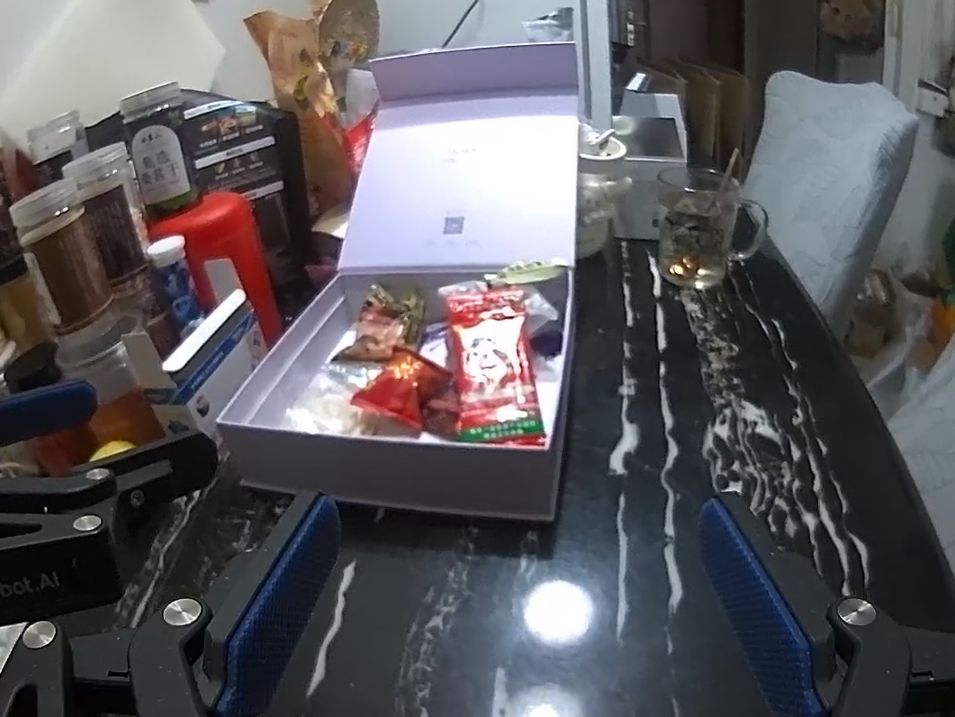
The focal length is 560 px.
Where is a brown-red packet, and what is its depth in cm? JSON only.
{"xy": [379, 319], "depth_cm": 45.0}
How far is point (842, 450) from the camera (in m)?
0.343
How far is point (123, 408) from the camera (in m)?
0.331
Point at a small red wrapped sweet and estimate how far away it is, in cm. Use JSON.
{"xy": [395, 394], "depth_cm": 38.6}
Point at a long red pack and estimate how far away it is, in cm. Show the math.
Location: (491, 363)
Edge pixels: (452, 367), (530, 363)
Size in the image = √((530 - 452)² + (367 - 363)²) = 78 px
Real size ≈ 5.5 cm
Depth = focal length · real size / size in the image = 560 · 5.5 / 78 = 39.5 cm
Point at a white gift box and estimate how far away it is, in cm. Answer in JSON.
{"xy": [411, 476], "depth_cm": 31.6}
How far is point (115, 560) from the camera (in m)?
0.090
